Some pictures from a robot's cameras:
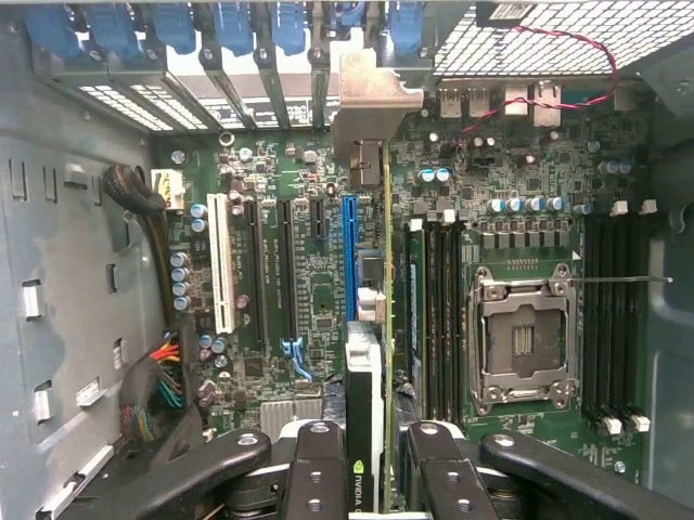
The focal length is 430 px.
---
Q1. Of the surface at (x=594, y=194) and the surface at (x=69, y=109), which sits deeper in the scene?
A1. surface at (x=594, y=194)

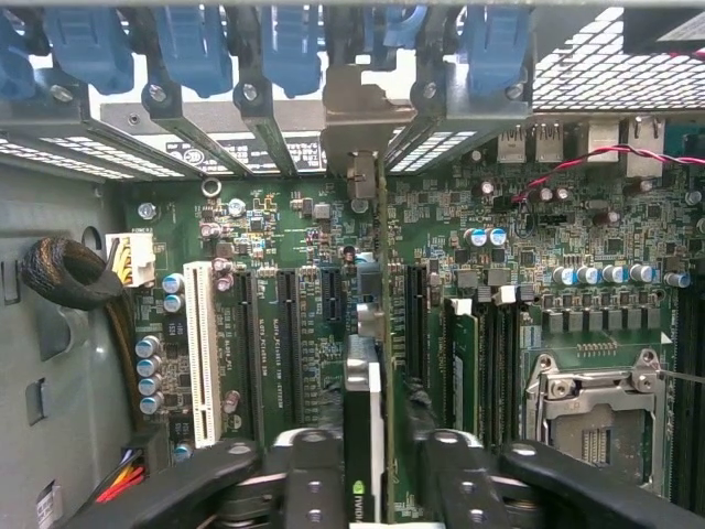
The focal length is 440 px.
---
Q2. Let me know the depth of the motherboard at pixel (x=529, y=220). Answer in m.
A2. 0.213

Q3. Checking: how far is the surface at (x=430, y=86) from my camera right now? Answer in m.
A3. 0.099

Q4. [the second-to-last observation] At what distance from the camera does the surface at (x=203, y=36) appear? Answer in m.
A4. 0.155

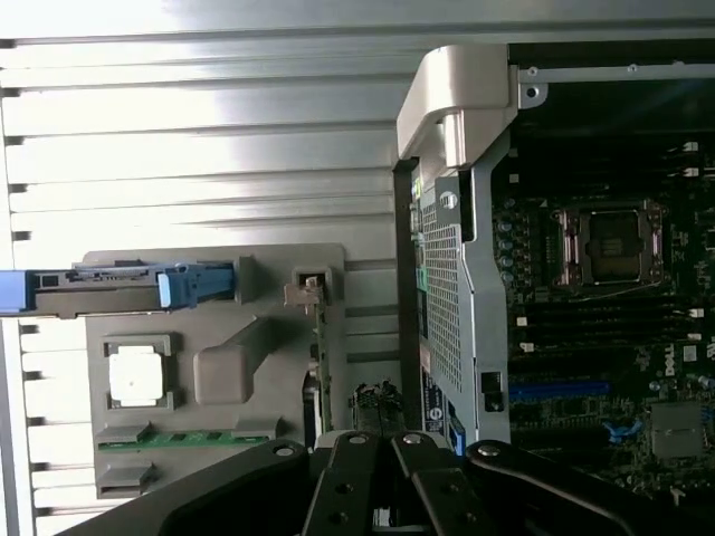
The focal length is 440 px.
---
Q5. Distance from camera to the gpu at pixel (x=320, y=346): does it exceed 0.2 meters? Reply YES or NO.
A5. YES

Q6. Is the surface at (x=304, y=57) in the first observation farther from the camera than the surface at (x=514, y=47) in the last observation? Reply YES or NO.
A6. NO

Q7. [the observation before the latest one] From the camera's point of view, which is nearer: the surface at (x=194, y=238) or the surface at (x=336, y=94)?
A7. surface at (x=336, y=94)

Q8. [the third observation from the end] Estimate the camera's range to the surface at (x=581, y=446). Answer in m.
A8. 0.301

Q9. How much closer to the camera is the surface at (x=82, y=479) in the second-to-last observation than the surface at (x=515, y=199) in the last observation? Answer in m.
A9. 0.187

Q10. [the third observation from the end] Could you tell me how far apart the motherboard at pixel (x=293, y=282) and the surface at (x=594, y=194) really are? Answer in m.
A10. 0.208

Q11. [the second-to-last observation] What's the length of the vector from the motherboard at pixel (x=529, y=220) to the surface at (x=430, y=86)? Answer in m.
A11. 0.134

